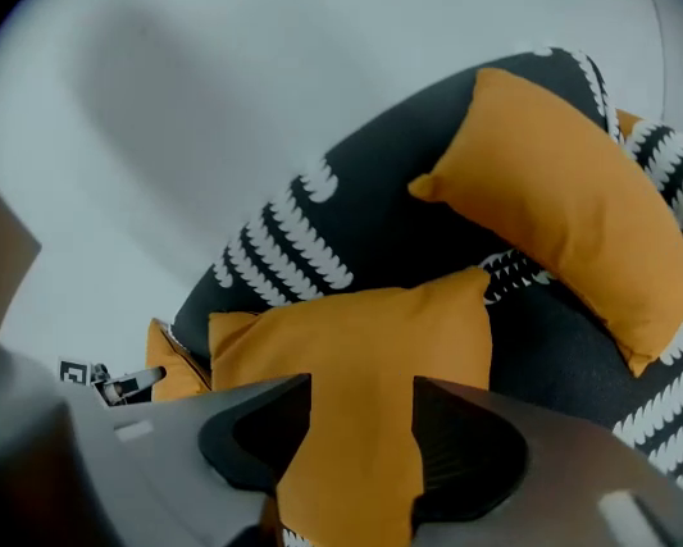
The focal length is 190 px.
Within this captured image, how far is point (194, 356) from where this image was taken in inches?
21.94

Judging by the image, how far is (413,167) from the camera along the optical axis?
0.22m

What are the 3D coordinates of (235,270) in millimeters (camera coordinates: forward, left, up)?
(348, 201, 7)

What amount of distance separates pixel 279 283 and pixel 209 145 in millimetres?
256

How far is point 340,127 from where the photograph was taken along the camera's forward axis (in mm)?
243

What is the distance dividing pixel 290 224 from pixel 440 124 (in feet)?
0.79

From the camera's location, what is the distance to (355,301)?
19.0 centimetres

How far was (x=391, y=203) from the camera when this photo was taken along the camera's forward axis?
240 millimetres

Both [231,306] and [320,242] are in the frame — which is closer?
[320,242]

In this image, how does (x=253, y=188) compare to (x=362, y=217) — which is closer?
(x=362, y=217)

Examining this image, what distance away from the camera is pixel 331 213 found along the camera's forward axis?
0.861 feet

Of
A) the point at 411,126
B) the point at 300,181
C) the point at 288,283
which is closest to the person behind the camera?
the point at 411,126

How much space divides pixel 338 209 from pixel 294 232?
76 mm

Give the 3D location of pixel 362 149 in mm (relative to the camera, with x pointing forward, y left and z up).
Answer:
(227, -24, 159)

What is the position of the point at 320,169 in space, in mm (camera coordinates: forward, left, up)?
(251, 29, 141)

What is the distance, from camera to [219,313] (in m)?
0.41

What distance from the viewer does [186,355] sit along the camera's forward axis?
527 mm

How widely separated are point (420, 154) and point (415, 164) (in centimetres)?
1.4

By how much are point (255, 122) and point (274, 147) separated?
4.7 cm

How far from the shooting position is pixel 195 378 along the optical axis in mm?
485

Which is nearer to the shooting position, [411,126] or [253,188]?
[411,126]

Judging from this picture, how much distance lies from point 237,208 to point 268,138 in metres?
0.13

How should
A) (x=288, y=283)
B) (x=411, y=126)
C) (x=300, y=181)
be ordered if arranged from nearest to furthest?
1. (x=411, y=126)
2. (x=300, y=181)
3. (x=288, y=283)
